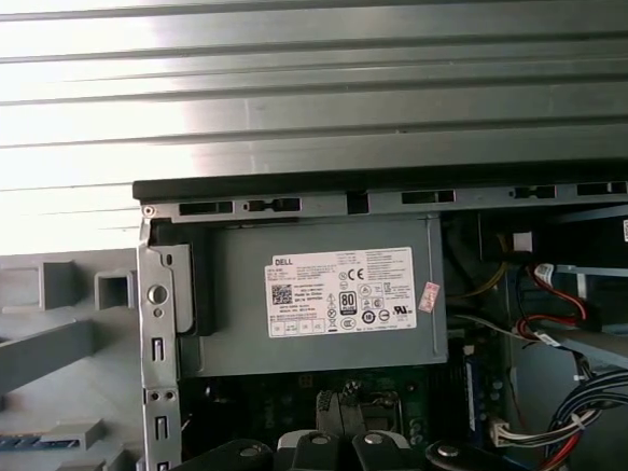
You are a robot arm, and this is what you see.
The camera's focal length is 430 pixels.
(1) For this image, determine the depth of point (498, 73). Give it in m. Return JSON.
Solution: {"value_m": 0.393}
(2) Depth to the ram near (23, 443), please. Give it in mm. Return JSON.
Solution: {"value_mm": 344}
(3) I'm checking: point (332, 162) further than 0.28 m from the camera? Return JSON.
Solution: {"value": true}
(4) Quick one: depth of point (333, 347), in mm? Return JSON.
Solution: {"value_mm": 221}
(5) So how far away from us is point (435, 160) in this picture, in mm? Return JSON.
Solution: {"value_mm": 387}
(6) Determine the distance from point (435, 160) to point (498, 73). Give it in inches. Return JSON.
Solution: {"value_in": 3.9}
